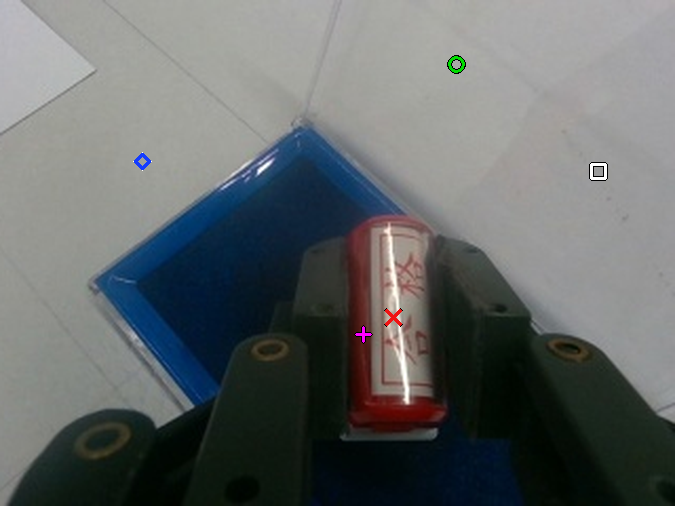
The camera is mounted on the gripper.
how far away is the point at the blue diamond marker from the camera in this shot I'd estimate 17 centimetres.
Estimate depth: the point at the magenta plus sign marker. That's 9 centimetres.
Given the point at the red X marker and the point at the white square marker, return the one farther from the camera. Probably the point at the white square marker.
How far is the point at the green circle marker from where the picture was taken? Close to 19 centimetres.
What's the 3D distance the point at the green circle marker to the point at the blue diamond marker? roughly 13 centimetres
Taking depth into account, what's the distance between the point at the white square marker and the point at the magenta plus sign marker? 13 centimetres or so.
